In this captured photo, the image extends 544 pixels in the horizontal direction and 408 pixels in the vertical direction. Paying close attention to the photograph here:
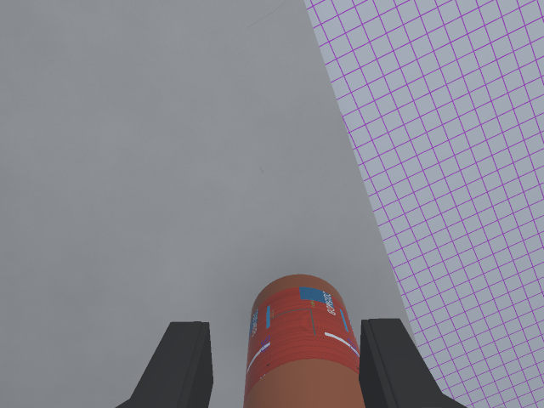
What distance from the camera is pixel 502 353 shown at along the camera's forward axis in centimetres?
25.5

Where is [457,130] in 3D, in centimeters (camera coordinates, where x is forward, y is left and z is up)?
(22.0, -9.0, 3.6)

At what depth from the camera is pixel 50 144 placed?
0.221 meters

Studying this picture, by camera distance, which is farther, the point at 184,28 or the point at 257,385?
the point at 184,28

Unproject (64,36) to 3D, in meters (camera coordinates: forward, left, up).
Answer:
(0.207, 0.093, 0.075)

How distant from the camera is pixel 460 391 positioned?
0.859 ft

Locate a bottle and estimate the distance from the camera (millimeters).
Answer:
[302,348], 176 millimeters

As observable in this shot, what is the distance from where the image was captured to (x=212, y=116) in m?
0.217

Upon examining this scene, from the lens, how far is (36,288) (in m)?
0.242

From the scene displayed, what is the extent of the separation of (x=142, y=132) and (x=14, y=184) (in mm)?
68

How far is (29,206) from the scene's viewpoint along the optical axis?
9.03 inches

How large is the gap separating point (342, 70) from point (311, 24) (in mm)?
25

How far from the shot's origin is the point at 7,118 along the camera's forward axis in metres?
0.217

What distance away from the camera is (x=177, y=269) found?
0.784 feet

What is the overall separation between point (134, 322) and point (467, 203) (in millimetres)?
185

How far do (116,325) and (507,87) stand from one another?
0.759 ft

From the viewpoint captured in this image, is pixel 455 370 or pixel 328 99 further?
pixel 455 370

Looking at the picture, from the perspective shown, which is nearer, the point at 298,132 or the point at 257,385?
the point at 257,385
